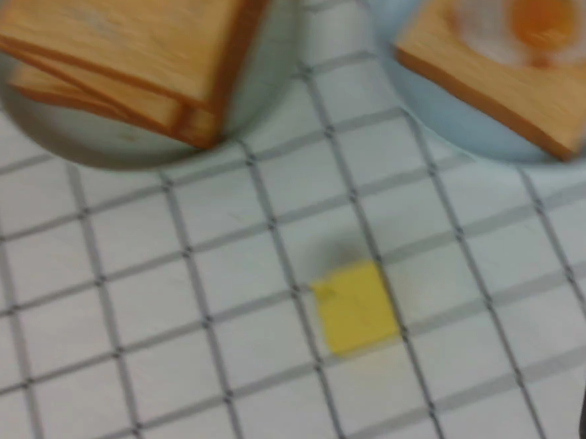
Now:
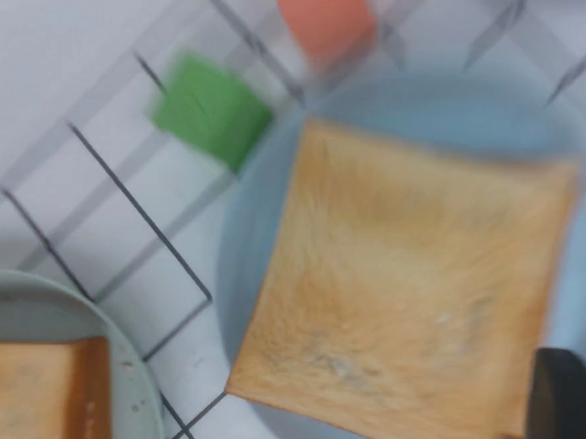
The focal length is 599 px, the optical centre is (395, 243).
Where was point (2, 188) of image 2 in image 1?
out of view
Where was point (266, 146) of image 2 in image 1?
out of view
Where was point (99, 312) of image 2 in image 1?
out of view
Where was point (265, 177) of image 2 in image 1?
out of view
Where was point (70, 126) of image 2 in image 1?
out of view
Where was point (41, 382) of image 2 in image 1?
out of view
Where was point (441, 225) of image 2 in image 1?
out of view
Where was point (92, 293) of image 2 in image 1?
out of view
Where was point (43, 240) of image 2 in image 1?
out of view
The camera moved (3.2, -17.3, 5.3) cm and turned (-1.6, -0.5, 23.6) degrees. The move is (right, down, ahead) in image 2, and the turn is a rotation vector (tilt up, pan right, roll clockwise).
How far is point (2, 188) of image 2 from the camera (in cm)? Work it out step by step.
In image 1: out of view, so can't triangulate
Depth ≈ 34.5 cm
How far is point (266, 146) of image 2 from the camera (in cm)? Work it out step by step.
In image 1: out of view, so can't triangulate
Depth ≈ 30.9 cm
